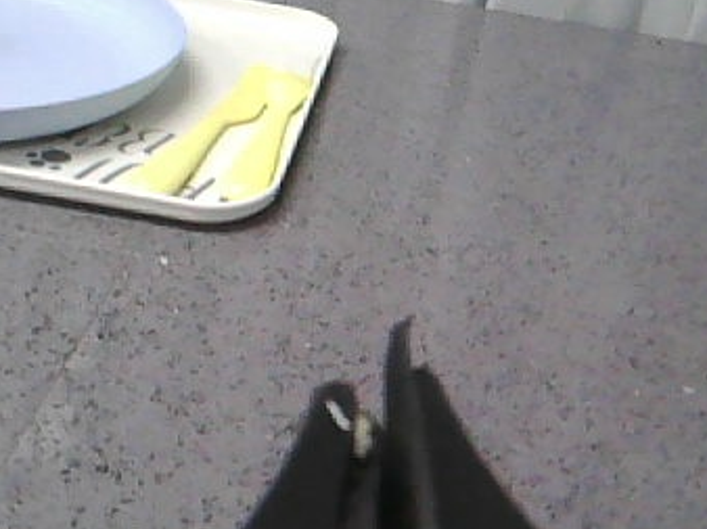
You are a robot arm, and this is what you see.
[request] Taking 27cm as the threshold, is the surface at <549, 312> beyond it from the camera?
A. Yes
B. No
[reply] A
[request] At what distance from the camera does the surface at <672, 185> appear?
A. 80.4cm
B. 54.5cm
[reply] B
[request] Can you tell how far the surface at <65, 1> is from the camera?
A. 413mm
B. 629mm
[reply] B
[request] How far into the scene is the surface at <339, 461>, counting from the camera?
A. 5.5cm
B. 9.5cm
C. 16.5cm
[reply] B
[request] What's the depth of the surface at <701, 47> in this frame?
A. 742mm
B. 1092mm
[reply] A
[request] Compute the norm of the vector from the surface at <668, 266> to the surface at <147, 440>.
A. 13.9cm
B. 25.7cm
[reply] B
